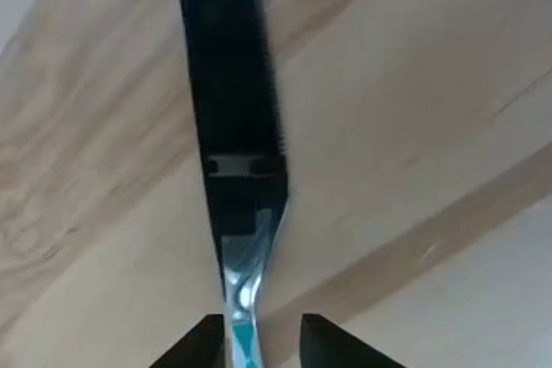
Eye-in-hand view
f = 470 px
Q1. Work out how the tool tip must move in its own frame to touch the knife @ (231, 79). No need to be exact.
A1. 1 cm left, then 6 cm up, then 0 cm forward.

